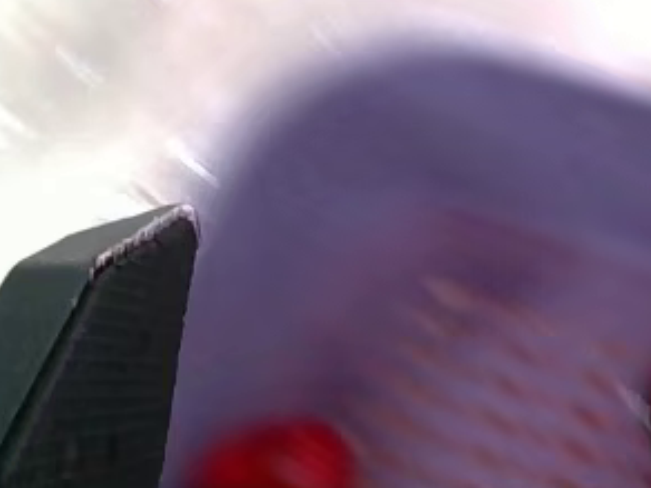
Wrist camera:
Between the surface at (413, 333) and the surface at (52, 359), the one that lies farther from the camera is the surface at (413, 333).
In the real scene, the surface at (393, 420) and the surface at (491, 353) are separated by 1.0 inches, point to point.
In this image, the depth of the surface at (491, 353) is roughly 7.6 inches.
The picture puts the surface at (393, 420) at a depth of 7.5 inches.
Measured from the camera, the surface at (154, 56) is 10.3 inches away.
